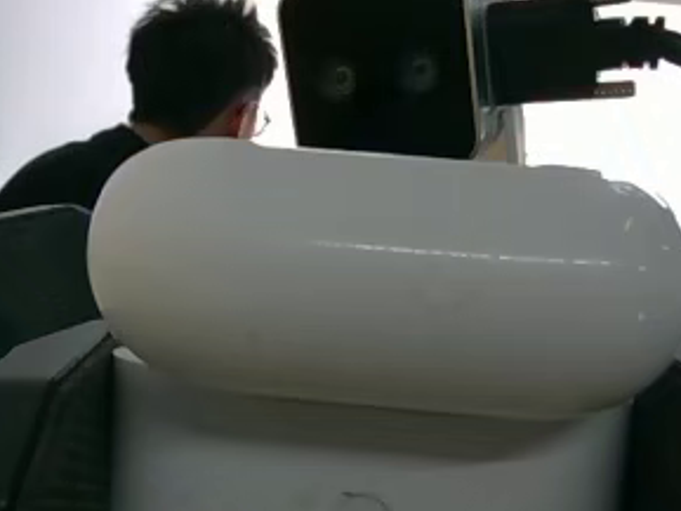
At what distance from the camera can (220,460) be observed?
3.41 inches

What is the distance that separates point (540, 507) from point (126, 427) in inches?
1.57

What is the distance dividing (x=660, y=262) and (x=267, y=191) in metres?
0.033

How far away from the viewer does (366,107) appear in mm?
200

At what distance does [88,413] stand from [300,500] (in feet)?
0.070

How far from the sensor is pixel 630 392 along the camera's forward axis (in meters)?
0.080

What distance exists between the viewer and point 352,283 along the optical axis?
77 mm

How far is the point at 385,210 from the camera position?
7.9 centimetres

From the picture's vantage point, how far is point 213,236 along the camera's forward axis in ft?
0.256

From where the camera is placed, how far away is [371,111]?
0.200 meters

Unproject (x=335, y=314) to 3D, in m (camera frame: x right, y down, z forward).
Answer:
(-0.001, 0.005, 0.077)

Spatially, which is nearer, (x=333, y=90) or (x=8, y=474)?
(x=8, y=474)

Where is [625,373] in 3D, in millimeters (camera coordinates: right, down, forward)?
(23, 10, 77)

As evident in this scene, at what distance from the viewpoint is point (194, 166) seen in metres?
0.082

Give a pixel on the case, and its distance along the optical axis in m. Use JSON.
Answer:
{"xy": [371, 502], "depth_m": 0.086}

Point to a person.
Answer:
[187,81]
